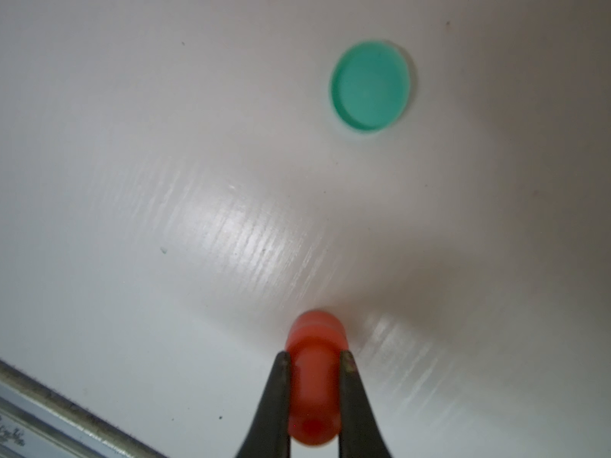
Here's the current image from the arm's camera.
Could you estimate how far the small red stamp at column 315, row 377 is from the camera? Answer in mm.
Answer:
77 mm.
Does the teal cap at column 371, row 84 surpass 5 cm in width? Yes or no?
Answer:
No.
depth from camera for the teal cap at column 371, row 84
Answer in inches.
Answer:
3.5 in.
